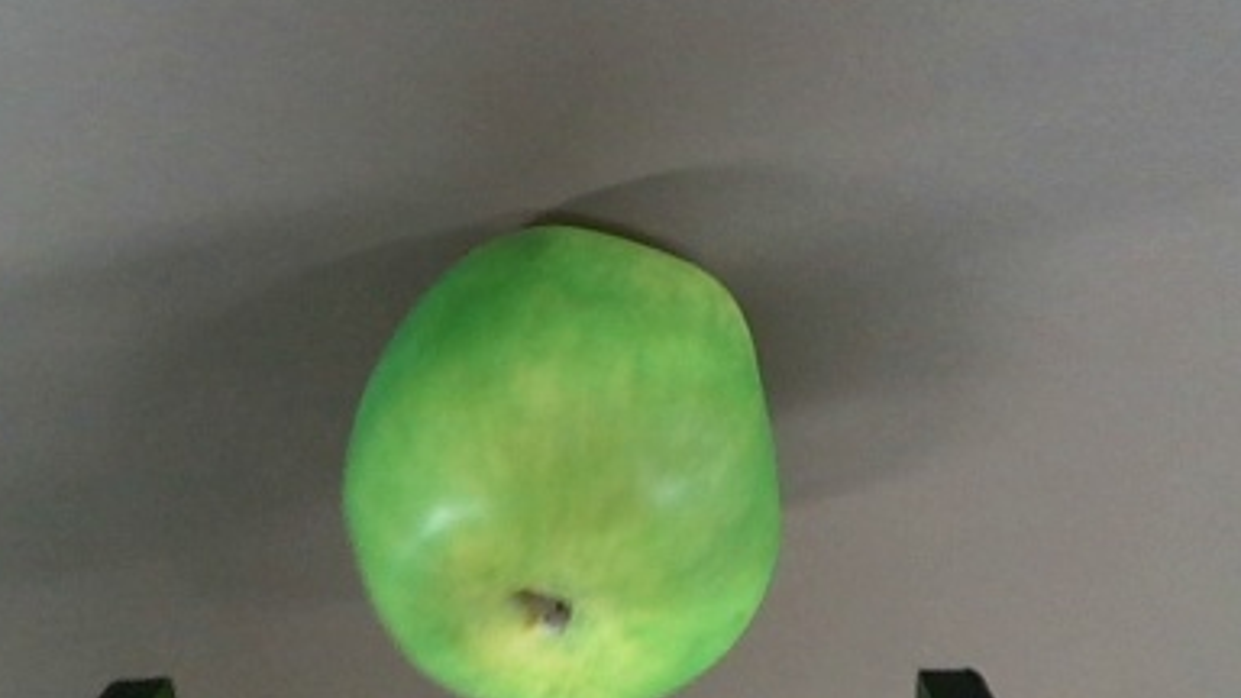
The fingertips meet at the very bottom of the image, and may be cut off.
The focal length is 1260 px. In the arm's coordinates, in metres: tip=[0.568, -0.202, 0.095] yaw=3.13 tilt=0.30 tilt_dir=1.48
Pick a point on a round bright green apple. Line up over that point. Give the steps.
Round bright green apple: pixel (563, 508)
Going straight down, the gripper lands at: (566, 522)
Gap right in the image ≈ -0.001 m
Gap up in the image ≈ 0.002 m
Image right, in the arm's axes = (cos(yaw), sin(yaw)) = (cos(3.13), sin(3.13)) = (-1.000, 0.012)
Image up, in the arm's axes = (-sin(yaw), cos(yaw)) = (-0.012, -1.000)
Move = gap right * image right + gap up * image up = -0.001 * (-1.000, 0.012) + 0.002 * (-0.012, -1.000) = (0.001, -0.002) m
New position = tip + move = (0.568, -0.202) + (0.001, -0.002) = (0.569, -0.204) m
Length of the move = sqrt(0.001^2 + (-0.002)^2) = 0.002 m
Lined up already (within 0.02 m)? 0.002 < 0.02, so yes
